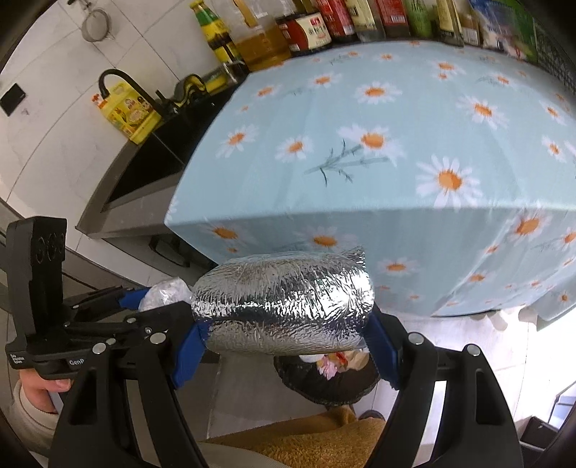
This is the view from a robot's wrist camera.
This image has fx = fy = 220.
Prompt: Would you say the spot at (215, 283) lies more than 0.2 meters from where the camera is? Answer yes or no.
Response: no

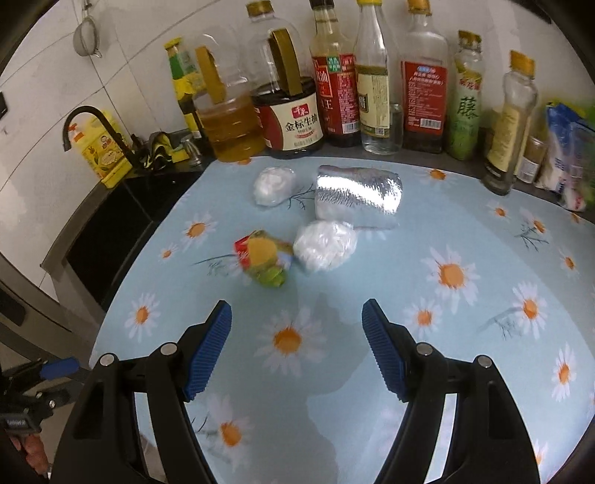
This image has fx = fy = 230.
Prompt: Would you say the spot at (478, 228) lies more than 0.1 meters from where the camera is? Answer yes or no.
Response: yes

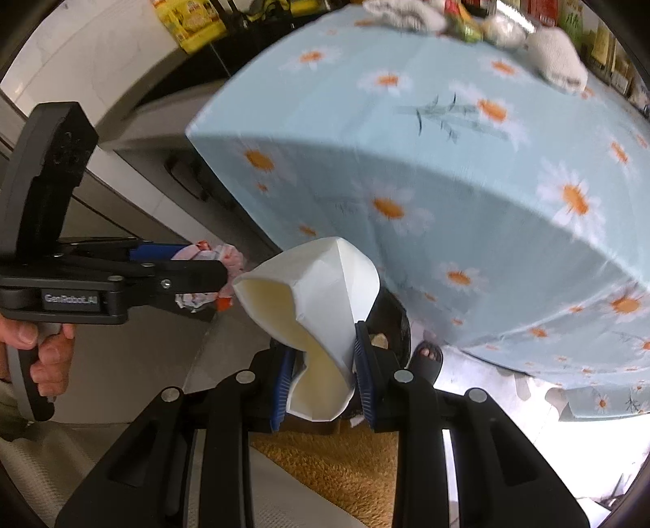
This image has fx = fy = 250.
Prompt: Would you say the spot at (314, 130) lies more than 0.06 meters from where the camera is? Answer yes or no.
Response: yes

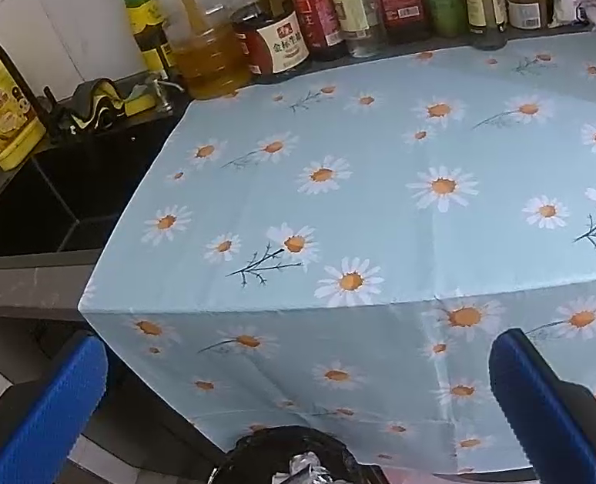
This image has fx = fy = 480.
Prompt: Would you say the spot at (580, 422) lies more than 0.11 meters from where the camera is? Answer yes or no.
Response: no

